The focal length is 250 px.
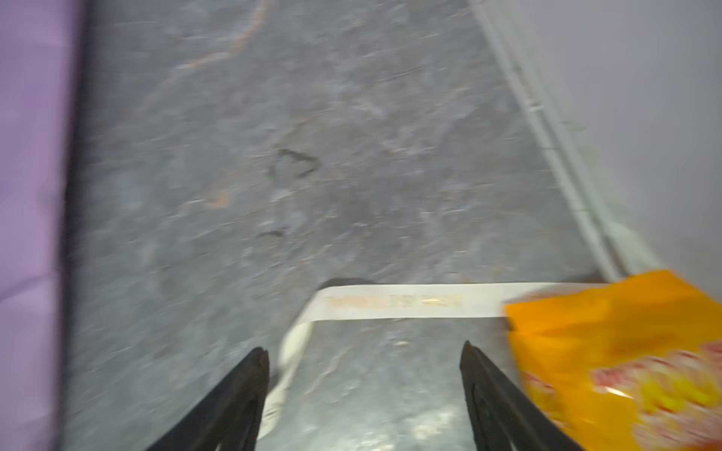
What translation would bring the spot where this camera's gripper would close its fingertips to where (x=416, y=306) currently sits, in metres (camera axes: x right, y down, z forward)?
(0.045, 0.020, 0.120)

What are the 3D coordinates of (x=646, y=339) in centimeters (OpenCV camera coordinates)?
(18.0, 7.4, 16.2)

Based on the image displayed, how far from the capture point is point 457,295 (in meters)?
0.215

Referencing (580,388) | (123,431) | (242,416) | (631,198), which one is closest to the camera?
(242,416)

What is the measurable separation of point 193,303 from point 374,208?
17.6cm

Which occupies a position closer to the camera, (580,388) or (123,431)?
(580,388)

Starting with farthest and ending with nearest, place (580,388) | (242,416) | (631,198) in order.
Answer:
(631,198), (580,388), (242,416)

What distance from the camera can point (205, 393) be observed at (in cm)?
20.5

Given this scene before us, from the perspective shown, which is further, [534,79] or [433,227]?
[534,79]

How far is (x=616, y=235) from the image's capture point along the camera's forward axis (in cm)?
22.4

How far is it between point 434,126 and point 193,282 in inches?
10.19

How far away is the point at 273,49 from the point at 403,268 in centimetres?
25.0

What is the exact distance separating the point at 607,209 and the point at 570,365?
0.475 ft

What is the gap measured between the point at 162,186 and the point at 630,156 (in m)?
0.438

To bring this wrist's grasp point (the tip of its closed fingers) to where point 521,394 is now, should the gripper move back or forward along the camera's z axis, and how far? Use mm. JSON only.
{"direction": "back", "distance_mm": 25}

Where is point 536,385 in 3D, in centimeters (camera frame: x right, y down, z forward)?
(12.2, 11.3, 18.0)

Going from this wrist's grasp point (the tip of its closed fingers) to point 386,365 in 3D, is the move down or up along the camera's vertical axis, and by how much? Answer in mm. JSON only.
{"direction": "down", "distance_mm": 62}

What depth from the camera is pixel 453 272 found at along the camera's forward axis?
21.9cm

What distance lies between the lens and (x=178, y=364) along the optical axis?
210 mm

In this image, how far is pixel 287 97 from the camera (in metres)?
0.256

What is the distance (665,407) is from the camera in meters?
0.142

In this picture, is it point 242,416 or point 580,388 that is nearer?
point 242,416

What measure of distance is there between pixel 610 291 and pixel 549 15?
0.264 metres

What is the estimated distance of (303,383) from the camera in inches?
8.06

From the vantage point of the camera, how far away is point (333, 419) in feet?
0.653

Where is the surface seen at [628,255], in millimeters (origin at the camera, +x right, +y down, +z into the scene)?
(229, 31, 220)

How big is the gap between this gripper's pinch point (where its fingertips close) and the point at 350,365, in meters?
0.129
